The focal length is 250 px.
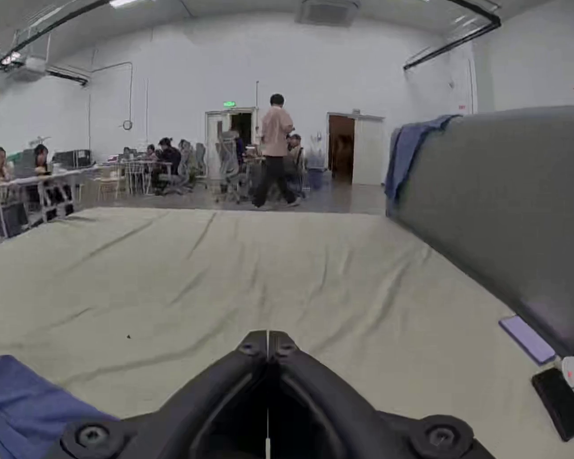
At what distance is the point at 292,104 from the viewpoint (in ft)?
21.483

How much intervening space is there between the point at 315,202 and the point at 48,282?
14.390ft

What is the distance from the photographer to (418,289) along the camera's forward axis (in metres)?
0.611

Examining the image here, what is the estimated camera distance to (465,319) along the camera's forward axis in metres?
0.465

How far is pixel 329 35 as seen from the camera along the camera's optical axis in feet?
19.389

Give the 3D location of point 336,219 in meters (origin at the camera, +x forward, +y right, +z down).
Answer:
(1.281, 0.255, -0.050)

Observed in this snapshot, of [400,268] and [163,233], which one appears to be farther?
[163,233]

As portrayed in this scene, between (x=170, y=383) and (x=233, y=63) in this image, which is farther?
(x=233, y=63)

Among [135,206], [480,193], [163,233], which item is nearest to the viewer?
[480,193]

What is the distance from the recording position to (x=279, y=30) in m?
5.857

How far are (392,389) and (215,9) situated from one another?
8.575 m

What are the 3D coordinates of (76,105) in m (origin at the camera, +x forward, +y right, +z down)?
(6.111, -7.371, -4.404)

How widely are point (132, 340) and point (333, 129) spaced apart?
747.4cm

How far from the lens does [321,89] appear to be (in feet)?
21.062

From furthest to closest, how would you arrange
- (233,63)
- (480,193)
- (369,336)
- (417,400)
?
(233,63)
(480,193)
(369,336)
(417,400)

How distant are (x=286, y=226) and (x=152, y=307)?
73.9 centimetres

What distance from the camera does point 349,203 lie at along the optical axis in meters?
4.703

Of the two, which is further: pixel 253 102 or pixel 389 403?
pixel 253 102

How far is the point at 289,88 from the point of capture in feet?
21.013

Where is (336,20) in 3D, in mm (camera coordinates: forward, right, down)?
(3323, 937, -3560)

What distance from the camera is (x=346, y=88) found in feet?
21.029

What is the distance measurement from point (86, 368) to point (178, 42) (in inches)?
339.06

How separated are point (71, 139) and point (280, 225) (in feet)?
32.332
